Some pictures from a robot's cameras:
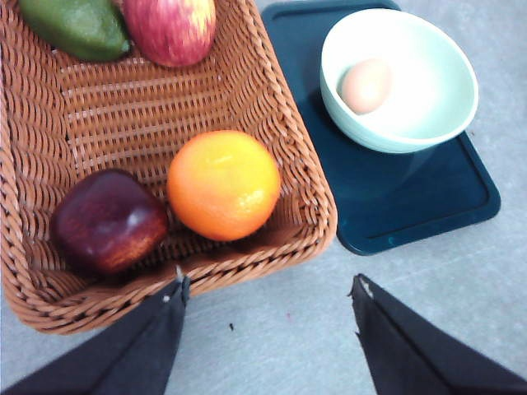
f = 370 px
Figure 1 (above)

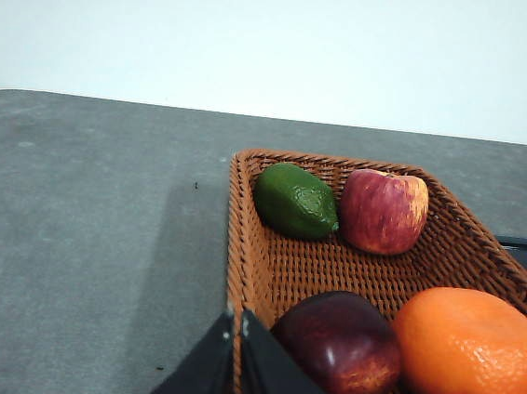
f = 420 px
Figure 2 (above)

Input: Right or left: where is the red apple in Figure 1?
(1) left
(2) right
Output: 1
